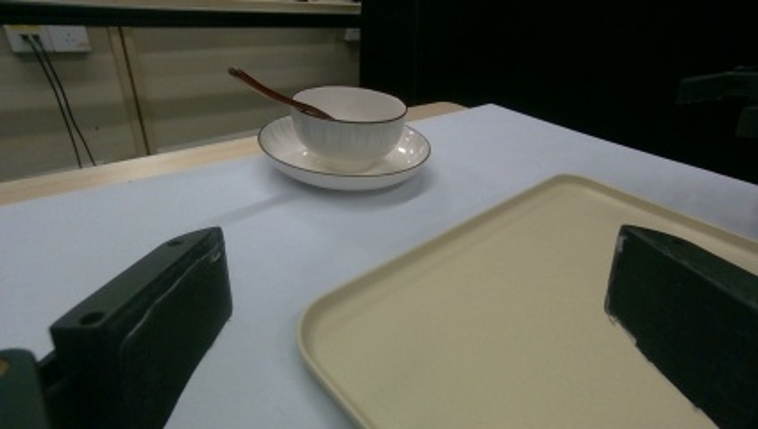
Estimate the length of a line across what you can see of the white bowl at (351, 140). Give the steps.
Actual span ~ 10.1 cm
Edges: (295, 128), (403, 128)
Apparent span = 403 - 295 = 108 px
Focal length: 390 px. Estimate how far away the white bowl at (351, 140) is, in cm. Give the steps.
Depth = focal length * actual span / apparent span = 390 * 10.1 / 108 = 36.5 cm
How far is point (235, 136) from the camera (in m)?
1.647
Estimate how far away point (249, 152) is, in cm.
48.8
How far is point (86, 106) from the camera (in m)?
1.209
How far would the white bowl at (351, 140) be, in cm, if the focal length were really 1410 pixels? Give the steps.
Depth = focal length * actual span / apparent span = 1410 * 10.1 / 108 = 131.9 cm
